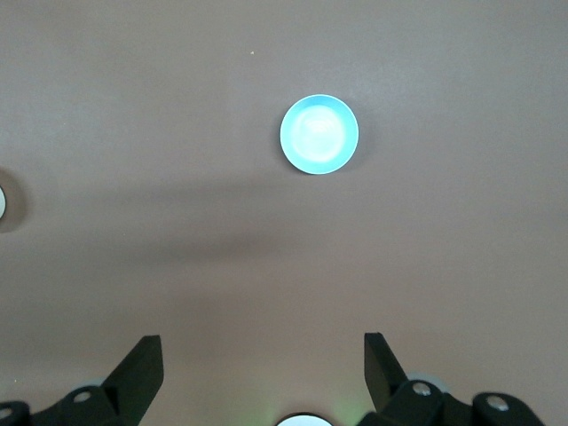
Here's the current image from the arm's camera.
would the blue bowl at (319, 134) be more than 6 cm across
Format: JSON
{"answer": true}
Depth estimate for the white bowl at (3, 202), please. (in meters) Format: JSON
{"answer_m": 0.60}
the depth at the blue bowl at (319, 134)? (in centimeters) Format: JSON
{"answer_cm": 56}
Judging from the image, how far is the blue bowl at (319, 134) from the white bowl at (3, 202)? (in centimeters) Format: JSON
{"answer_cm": 56}
